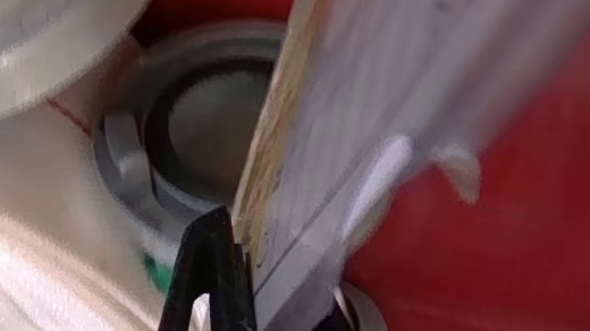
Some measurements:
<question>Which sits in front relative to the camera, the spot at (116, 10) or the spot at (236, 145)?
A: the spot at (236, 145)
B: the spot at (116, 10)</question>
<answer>B</answer>
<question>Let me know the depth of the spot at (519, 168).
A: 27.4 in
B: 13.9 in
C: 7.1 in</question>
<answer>B</answer>
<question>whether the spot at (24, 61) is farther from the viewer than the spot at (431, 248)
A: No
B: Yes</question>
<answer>A</answer>
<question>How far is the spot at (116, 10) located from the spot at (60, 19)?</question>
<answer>0.6 in</answer>
